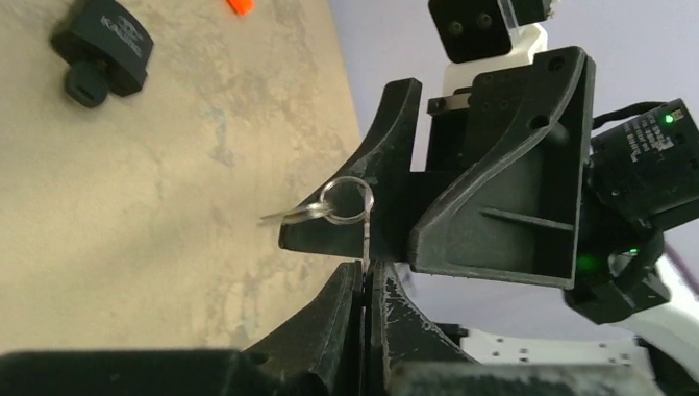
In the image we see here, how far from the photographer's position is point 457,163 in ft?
0.77

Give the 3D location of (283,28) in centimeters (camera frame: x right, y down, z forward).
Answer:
(-8.1, -21.1, 56.5)

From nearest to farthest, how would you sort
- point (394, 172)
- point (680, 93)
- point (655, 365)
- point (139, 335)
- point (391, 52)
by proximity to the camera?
point (394, 172), point (139, 335), point (655, 365), point (680, 93), point (391, 52)

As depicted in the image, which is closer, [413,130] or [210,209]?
[413,130]

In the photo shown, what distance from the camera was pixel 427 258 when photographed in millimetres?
134

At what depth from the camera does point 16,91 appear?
273 mm

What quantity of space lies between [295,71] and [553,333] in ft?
1.96

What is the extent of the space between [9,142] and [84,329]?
0.12m

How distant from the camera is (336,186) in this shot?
200mm

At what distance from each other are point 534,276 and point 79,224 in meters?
0.27

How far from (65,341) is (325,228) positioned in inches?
7.35

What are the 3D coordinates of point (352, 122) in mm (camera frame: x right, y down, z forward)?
(6, -121, 719)

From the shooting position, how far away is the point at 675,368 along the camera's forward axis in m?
0.41

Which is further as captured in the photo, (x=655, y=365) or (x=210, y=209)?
(x=655, y=365)

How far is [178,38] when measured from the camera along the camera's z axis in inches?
15.63

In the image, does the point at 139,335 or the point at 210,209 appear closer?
the point at 139,335

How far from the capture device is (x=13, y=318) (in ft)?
0.83

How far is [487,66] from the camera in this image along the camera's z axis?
0.790 feet

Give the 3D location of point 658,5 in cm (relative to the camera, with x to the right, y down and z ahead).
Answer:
(42.8, -26.6, 57.4)

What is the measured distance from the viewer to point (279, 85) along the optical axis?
0.54 meters

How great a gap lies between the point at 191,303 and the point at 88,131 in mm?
145

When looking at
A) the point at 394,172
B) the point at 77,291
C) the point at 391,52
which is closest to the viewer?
the point at 394,172

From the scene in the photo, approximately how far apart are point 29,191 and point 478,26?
26.8 centimetres
